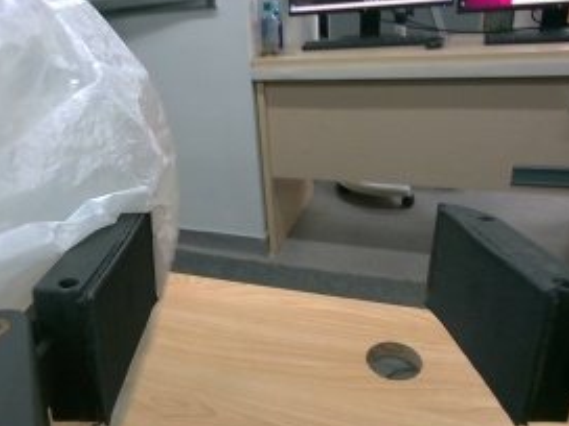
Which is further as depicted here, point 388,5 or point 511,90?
point 388,5

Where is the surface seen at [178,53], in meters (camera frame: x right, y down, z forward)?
(-0.363, -0.549, 1.524)

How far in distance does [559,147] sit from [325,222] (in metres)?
0.926

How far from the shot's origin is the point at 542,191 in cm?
139.0

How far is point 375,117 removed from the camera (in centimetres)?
144.2

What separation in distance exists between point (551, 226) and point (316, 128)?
1.055 meters

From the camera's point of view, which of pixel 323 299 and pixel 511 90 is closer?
pixel 323 299

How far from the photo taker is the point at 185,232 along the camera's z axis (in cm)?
186.2

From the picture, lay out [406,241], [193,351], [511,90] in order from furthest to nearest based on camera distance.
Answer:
[406,241] > [511,90] > [193,351]

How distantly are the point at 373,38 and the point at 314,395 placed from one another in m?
1.523

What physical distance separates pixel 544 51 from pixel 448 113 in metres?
0.291

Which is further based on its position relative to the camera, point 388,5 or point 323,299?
point 388,5

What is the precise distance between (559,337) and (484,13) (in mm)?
1906

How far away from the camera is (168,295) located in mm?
537

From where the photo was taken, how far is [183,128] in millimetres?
1651

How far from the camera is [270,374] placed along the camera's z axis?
0.417m

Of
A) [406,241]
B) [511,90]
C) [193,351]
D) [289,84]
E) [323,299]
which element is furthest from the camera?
[406,241]

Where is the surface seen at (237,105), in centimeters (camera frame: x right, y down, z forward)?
(-16.3, -36.9, 154.4)

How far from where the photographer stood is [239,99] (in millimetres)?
1532

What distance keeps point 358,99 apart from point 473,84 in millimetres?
326

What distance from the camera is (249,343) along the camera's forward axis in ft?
1.498

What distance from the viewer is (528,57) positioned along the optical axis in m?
1.251

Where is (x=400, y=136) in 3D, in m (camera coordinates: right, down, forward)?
(0.360, -0.240, 1.445)
